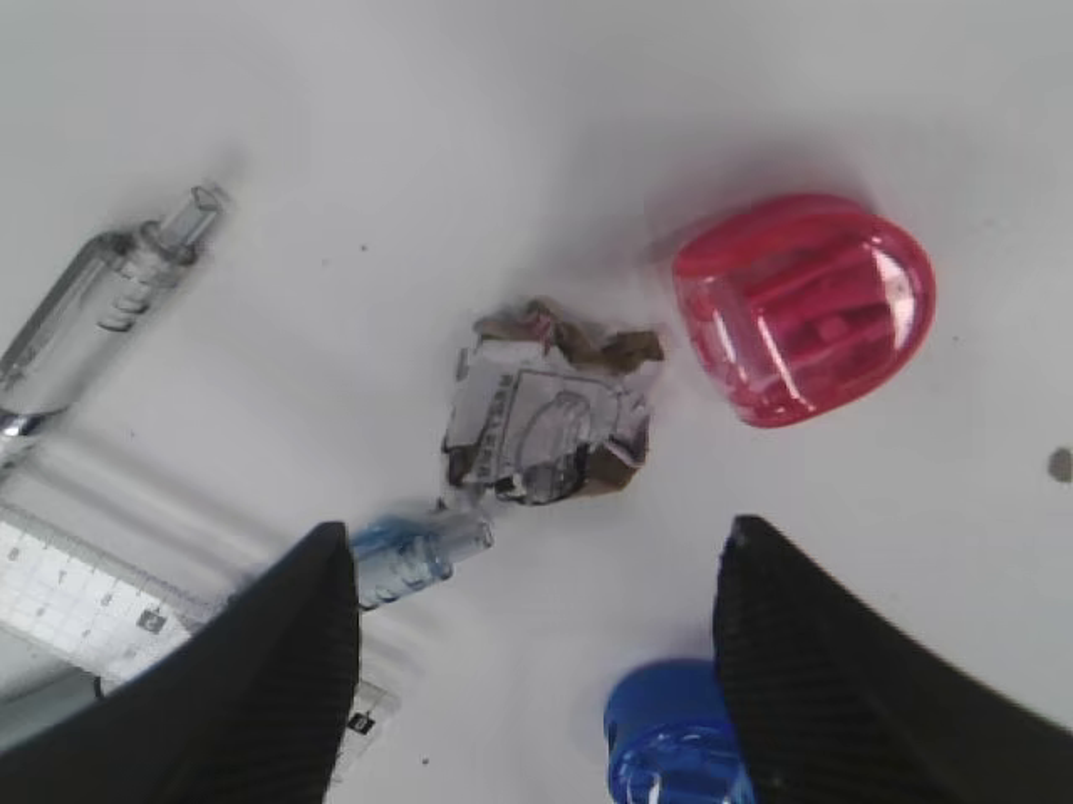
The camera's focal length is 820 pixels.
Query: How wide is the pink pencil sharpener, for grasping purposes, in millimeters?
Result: 41 millimeters
